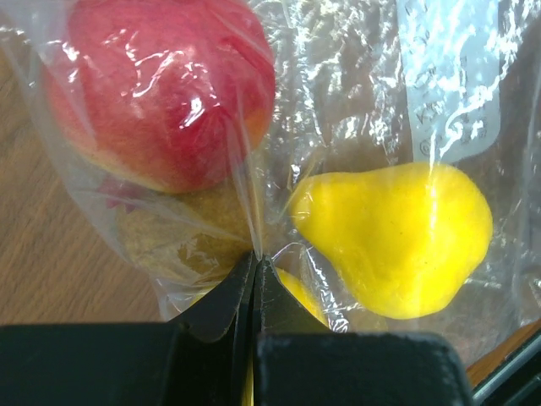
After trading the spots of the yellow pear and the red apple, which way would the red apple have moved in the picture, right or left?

Right.

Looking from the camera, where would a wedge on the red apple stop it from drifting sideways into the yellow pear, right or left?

Right.

